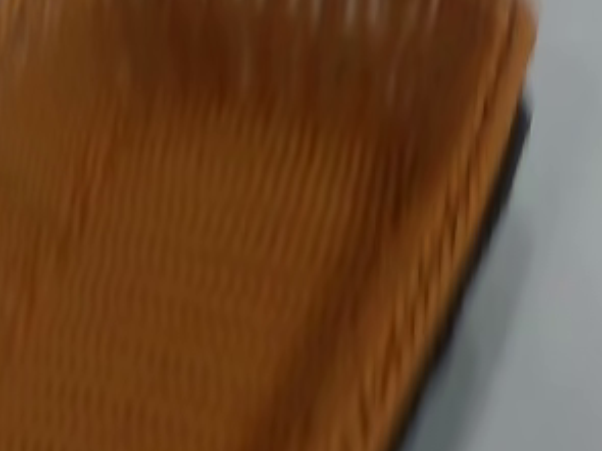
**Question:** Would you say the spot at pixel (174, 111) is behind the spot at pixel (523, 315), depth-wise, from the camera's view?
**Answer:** yes

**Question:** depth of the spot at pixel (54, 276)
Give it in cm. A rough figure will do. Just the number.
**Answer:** 50

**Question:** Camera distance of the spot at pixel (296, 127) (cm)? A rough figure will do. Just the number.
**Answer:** 53

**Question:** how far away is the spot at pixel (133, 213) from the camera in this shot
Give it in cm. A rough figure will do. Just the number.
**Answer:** 51

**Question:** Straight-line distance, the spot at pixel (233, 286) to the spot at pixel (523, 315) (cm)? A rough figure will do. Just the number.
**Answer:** 11

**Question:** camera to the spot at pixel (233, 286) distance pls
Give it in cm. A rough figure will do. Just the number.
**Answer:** 49

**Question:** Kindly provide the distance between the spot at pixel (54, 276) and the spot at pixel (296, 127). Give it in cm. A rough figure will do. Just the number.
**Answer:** 12

